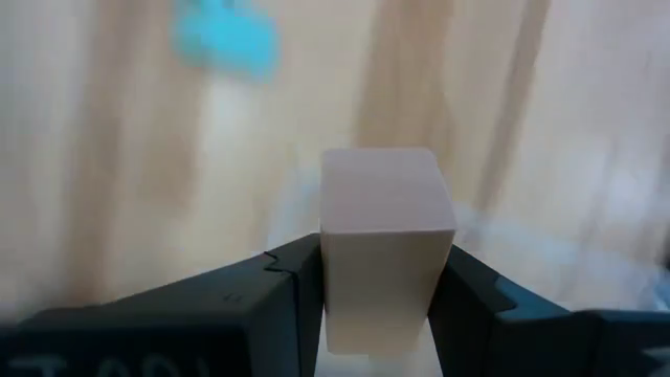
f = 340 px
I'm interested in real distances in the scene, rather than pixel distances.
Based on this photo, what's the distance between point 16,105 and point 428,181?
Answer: 24.5 centimetres
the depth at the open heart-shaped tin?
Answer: I don't see any open heart-shaped tin in this image.
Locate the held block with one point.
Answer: 386,236
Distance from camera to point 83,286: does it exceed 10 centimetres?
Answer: Yes
